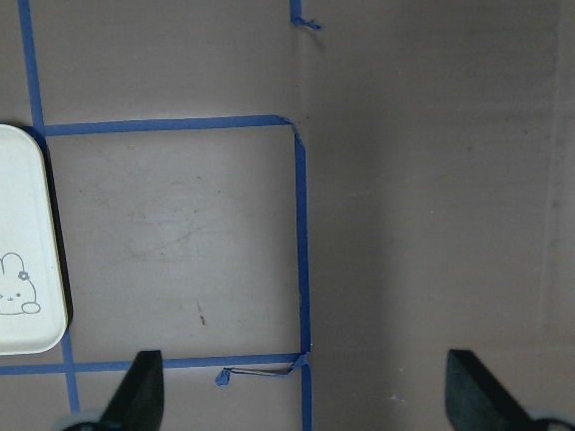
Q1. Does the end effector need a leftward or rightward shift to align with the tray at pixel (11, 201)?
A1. left

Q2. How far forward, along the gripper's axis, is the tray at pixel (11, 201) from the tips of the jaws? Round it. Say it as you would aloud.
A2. eleven inches

